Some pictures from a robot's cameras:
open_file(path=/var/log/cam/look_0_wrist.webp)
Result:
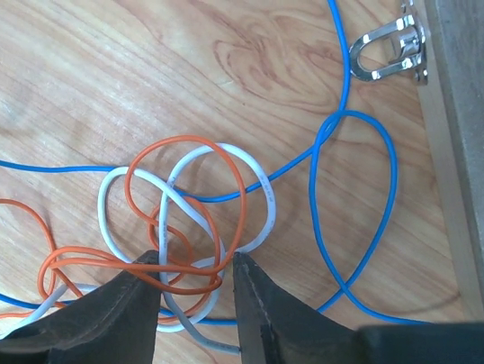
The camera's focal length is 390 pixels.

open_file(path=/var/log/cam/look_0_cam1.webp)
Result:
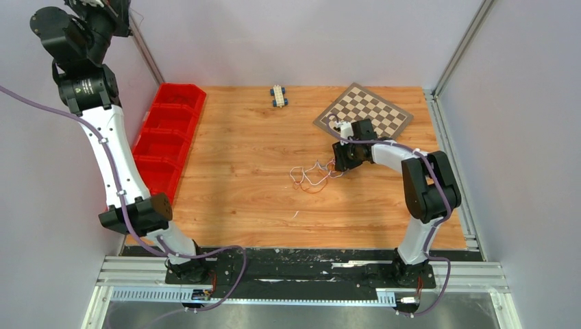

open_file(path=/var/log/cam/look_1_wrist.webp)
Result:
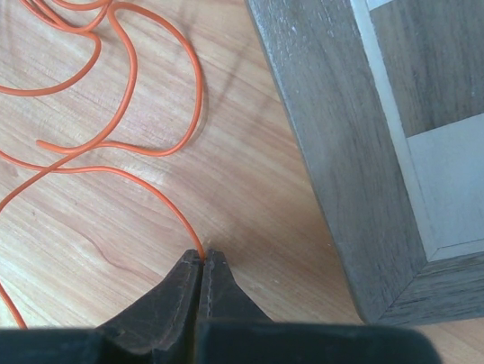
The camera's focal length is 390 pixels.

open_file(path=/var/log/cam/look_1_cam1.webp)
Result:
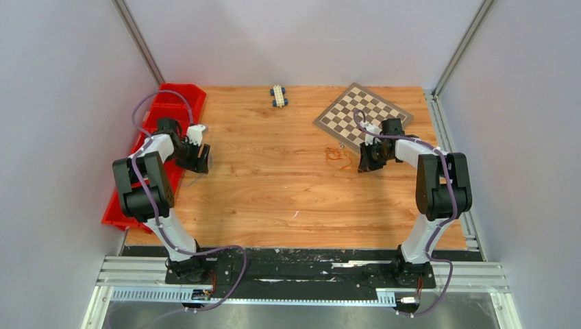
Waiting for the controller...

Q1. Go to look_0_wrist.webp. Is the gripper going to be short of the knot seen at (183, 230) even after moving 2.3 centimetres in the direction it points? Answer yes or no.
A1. No.

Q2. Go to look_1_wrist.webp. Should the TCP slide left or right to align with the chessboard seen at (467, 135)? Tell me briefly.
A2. To line up with the chessboard seen at (467, 135), the gripper must shift right.

